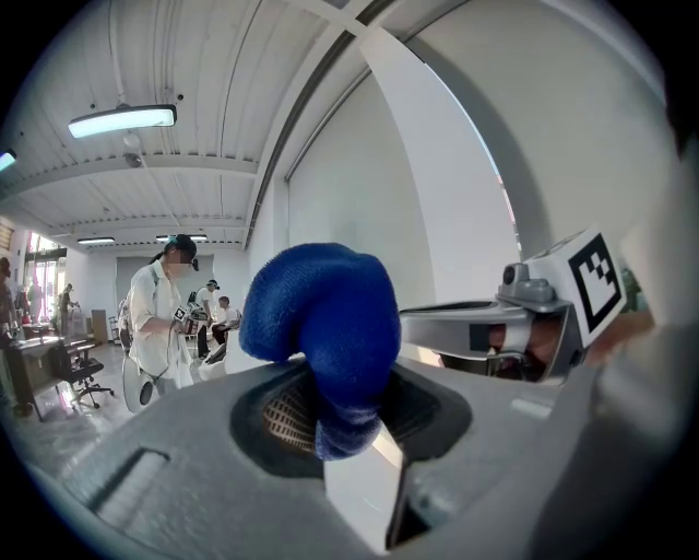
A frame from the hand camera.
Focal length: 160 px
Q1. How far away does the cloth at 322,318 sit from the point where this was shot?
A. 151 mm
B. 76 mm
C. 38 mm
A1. B.

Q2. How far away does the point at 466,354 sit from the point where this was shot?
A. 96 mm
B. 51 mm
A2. A.

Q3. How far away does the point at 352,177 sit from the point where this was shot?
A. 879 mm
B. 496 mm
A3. A.

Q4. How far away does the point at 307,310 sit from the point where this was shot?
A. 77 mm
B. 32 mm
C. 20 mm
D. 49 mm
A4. A.

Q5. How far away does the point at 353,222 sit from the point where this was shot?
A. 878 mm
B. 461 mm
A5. A.

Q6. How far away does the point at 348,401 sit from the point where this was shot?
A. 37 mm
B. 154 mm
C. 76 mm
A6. C.

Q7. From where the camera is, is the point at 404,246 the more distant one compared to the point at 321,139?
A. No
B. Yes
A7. A.

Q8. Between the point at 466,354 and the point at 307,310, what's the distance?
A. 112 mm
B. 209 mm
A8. A.

